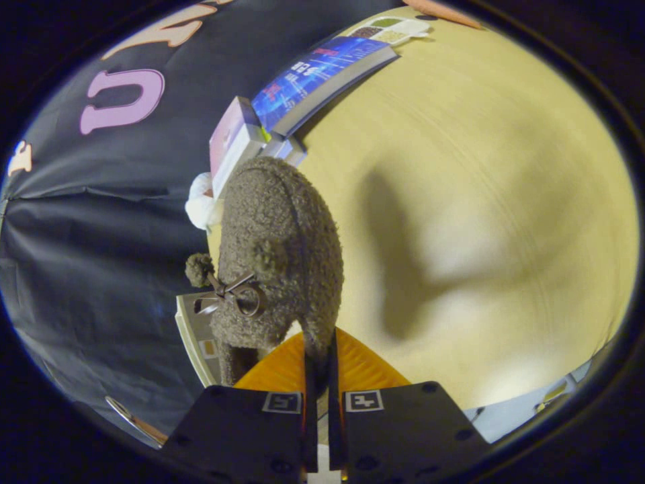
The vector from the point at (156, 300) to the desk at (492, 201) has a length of 35.9 in.
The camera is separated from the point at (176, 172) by 27.4 in.
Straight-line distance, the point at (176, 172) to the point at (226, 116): 18.6 in.
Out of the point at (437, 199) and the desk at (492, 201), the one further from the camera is the point at (437, 199).
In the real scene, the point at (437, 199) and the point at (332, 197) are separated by 5.8 in, point to point.
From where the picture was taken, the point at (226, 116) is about 15.4 in away.
